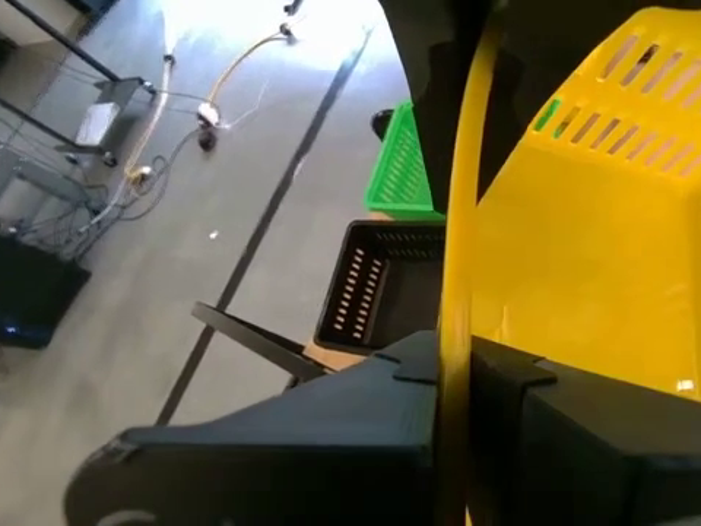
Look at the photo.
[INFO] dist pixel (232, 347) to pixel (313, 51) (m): 1.36
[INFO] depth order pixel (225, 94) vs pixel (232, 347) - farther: pixel (225, 94)
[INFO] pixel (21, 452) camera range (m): 2.15
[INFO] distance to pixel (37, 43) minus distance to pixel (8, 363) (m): 0.80
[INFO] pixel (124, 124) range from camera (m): 2.88
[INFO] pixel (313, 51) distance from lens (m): 2.16
